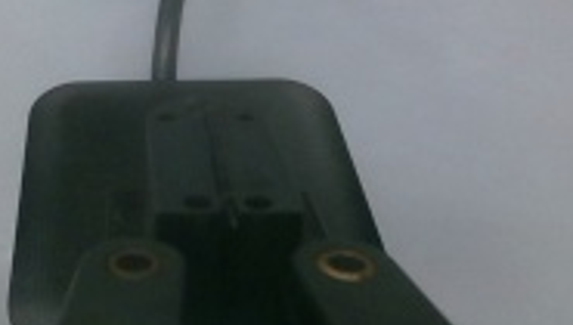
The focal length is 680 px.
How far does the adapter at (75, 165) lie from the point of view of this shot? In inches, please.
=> 4
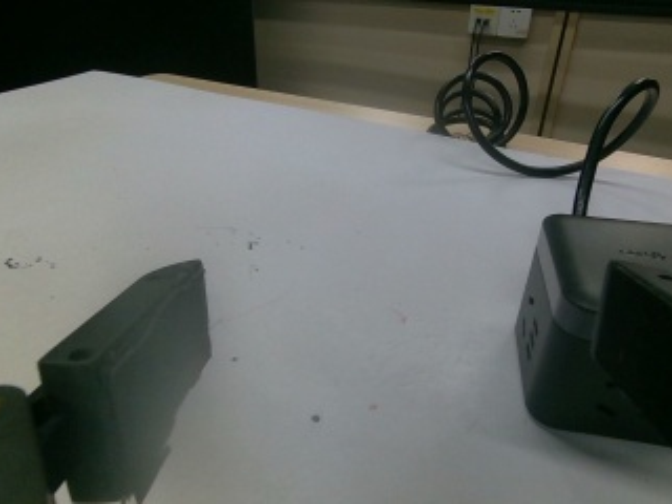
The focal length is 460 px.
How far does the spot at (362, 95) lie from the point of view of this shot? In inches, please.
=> 63
